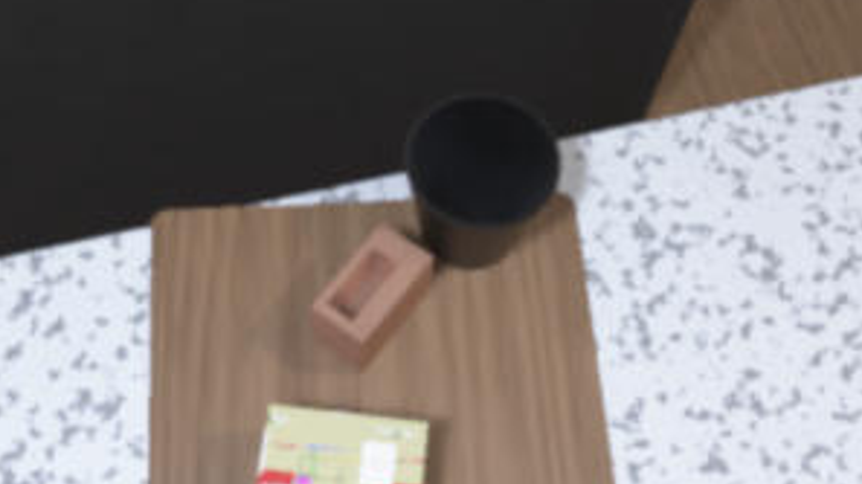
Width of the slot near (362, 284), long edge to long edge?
18mm
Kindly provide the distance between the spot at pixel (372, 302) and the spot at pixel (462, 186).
119mm
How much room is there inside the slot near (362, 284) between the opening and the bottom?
34mm
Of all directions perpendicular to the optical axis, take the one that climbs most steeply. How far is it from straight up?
64 deg
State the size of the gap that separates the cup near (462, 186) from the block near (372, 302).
13mm
